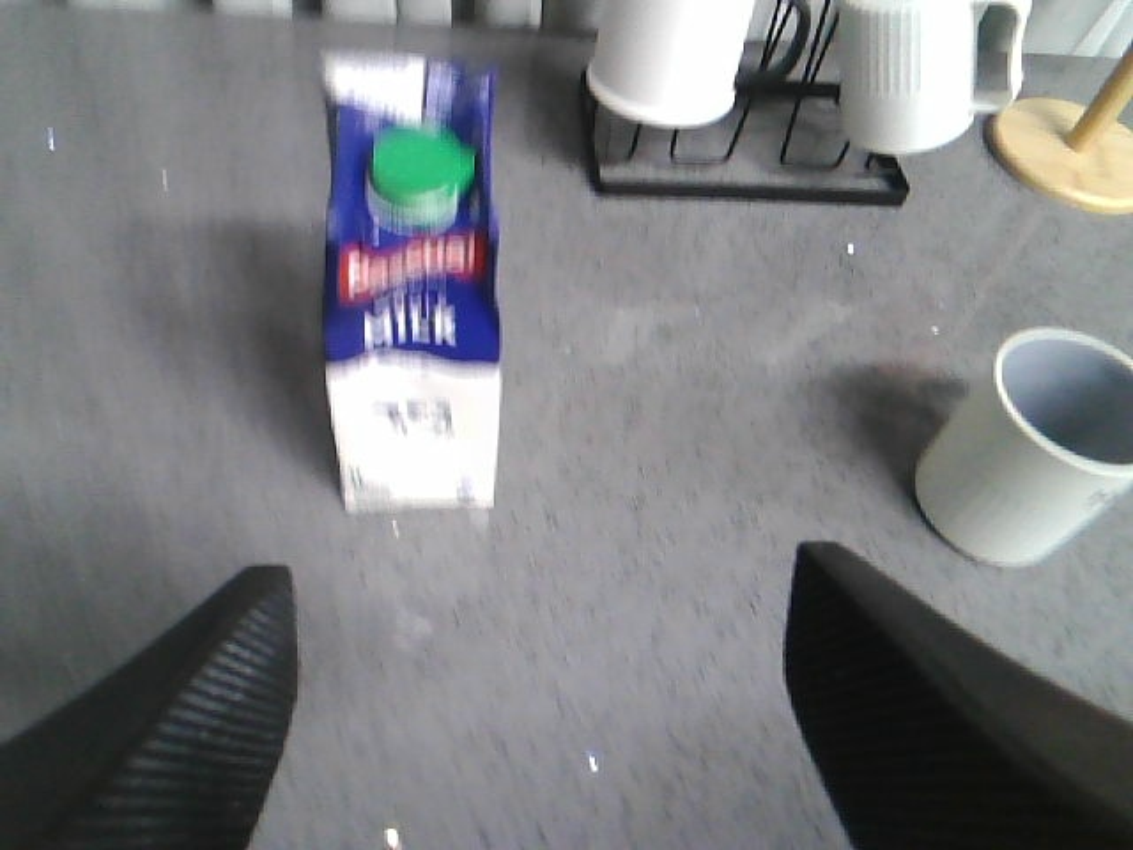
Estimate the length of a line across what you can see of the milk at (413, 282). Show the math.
Real span ~ 6.2 cm
Edge pixels: (324, 282), (496, 282)
Span in pixels = 496 - 324 = 172 px
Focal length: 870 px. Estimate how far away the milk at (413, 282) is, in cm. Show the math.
Depth = focal length * real span / span in pixels = 870 * 6.2 / 172 = 31.4 cm
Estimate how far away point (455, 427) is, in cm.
39.0
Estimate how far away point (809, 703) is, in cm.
10.6
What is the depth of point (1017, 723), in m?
0.071
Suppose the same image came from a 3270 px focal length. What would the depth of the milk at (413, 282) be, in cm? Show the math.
Depth = focal length * real span / span in pixels = 3270 * 6.2 / 172 = 117.9 cm
